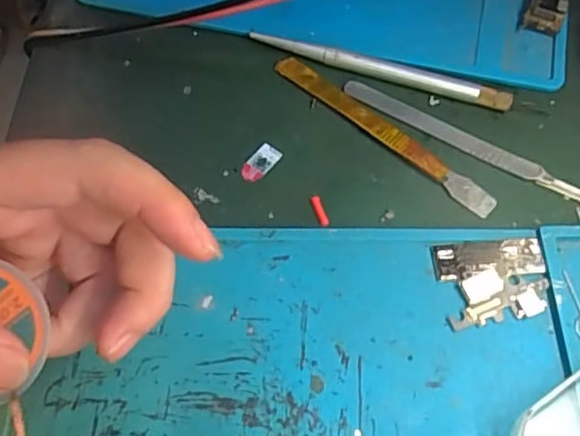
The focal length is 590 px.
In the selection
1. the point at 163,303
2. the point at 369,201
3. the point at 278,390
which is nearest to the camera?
the point at 163,303

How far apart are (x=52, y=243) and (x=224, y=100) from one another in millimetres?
114

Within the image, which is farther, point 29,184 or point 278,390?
point 278,390

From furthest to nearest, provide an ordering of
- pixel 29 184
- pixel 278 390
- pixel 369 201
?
pixel 369 201 → pixel 278 390 → pixel 29 184

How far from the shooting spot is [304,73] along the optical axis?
28.4 centimetres

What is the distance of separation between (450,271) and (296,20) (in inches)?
5.84

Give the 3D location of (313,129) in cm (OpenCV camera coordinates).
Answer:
(1.1, -4.1, 27.3)

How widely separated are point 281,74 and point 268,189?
6.3 cm

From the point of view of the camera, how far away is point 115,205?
0.173m

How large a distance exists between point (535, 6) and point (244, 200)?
0.179 metres

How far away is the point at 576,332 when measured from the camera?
8.88 inches

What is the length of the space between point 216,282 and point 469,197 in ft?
0.374

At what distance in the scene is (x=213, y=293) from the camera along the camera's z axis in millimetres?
234

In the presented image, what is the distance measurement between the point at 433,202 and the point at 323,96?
0.239ft

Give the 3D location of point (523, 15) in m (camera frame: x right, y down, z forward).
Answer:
(0.117, -0.101, 0.297)

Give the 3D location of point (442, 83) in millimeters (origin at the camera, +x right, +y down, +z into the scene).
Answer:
(72, -63, 278)

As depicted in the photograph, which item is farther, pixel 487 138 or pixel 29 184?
pixel 487 138

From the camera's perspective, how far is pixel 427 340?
0.226 metres

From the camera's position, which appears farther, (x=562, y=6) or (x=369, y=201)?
(x=562, y=6)

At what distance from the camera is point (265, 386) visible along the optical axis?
0.218 metres

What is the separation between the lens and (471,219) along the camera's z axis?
0.825 feet

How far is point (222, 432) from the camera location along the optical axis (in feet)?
0.690

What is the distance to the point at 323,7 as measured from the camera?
300mm
